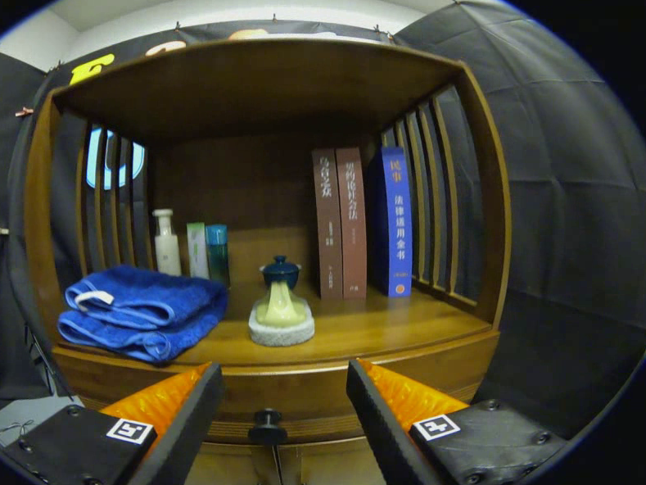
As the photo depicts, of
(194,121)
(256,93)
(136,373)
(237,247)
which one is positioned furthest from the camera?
(237,247)

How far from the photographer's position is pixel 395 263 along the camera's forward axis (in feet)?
1.349

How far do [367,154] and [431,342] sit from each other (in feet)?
1.582

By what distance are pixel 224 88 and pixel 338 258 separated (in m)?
0.342

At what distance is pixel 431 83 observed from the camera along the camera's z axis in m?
0.297

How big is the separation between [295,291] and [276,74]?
0.398 meters

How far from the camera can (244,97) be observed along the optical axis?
348 millimetres

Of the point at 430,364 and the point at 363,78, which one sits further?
the point at 363,78

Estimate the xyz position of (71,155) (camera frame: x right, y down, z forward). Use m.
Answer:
(-0.989, -0.447, 0.663)

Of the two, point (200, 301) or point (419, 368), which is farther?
point (200, 301)

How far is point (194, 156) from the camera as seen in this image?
1.727 feet

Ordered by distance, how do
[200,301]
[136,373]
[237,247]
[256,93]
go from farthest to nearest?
[237,247]
[256,93]
[200,301]
[136,373]

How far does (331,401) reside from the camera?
216mm

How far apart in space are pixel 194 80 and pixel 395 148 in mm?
319

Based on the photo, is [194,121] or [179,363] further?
[194,121]

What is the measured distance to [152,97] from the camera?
272 mm

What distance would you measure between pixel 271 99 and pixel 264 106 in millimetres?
35

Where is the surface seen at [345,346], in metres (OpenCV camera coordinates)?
(0.026, 0.121, 0.257)

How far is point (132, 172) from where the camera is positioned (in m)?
0.409

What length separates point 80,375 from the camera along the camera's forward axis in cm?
17.0

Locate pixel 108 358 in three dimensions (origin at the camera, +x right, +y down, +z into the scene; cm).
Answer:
(-22.1, 13.9, 18.8)

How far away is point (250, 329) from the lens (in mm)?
267

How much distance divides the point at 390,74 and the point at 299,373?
0.419 m
